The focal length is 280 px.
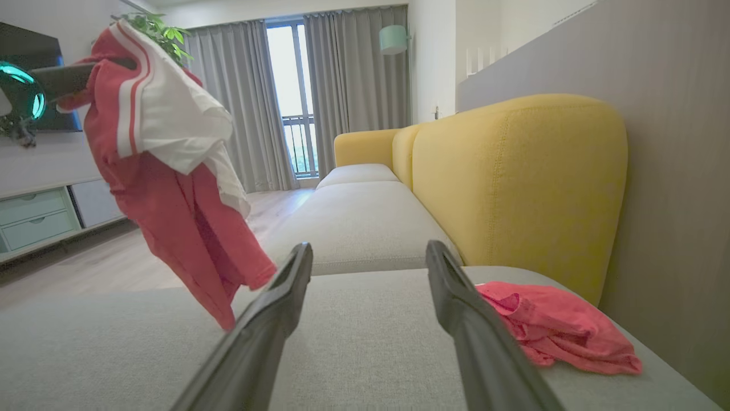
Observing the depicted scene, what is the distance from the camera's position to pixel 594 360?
27.9 cm

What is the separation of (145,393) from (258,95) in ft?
13.016

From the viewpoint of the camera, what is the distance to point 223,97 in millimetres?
3576

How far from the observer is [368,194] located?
49.31 inches

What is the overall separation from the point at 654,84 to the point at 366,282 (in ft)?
2.212

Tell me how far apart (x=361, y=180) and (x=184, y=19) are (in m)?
3.437

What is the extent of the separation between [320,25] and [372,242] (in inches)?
144.16

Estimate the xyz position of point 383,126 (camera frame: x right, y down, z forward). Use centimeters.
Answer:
(23.6, -131.9, 364.2)

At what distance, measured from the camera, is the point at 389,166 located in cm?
284.7

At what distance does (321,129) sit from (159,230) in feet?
12.022

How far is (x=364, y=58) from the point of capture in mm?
3431

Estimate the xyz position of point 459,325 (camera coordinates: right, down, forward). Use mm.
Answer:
(26, 27, 77)

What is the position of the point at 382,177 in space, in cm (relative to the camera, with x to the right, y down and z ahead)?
(11.2, -33.5, 185.0)

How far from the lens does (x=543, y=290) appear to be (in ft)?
1.244

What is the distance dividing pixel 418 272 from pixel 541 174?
12.64 inches

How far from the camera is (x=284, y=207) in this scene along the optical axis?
286.8 cm

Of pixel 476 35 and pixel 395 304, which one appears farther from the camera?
pixel 476 35

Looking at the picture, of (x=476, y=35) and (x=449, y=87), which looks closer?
(x=476, y=35)

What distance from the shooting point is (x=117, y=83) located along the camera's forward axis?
239 millimetres

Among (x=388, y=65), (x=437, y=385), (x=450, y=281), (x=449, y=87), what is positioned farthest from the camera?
(x=388, y=65)

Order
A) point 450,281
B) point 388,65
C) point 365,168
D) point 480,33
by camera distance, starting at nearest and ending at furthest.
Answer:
point 450,281 < point 480,33 < point 365,168 < point 388,65

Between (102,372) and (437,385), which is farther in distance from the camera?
(102,372)

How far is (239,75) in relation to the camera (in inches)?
138.35
